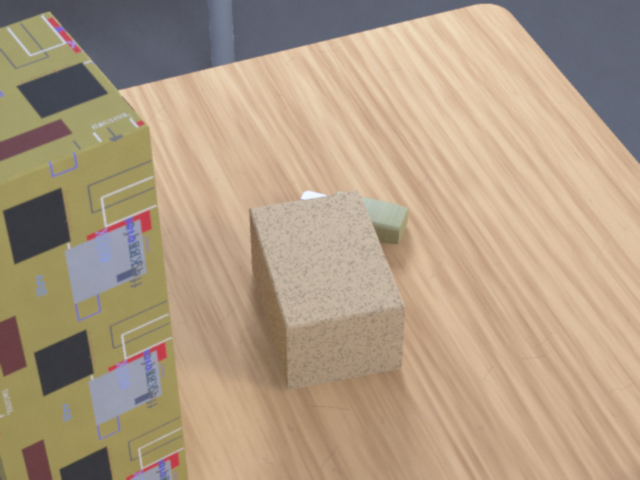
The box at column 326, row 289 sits five hundred eighty-six millimetres from the camera.
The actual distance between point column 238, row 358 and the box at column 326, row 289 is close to fifty-six millimetres.
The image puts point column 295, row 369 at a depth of five hundred ninety millimetres.
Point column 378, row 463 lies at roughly five hundred seventy-two millimetres from the camera.
